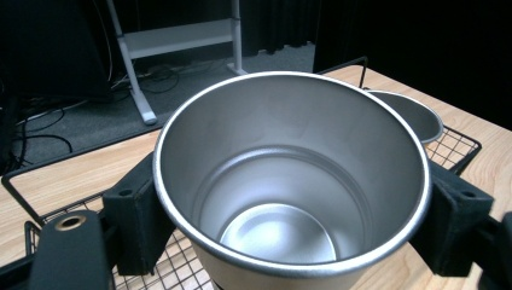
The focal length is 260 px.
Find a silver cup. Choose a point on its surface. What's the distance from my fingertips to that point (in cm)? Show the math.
Where the fingertips would meet: pixel (278, 162), depth ≈ 11.4 cm
Silver cup: pixel (290, 181), depth ≈ 11.7 cm
Forward = object depth - fingertip depth = 11.7 - 11.4 = 0.3 cm
Right of the fingertips ≈ 0.6 cm
Down from the fingertips ≈ 0.9 cm
Distance = √(forward² + right² + down²) = √(0.3² + 0.6² + 0.9²) = 1.1 cm
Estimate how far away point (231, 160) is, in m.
0.102
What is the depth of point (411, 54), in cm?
91.3
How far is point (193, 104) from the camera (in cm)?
7.9
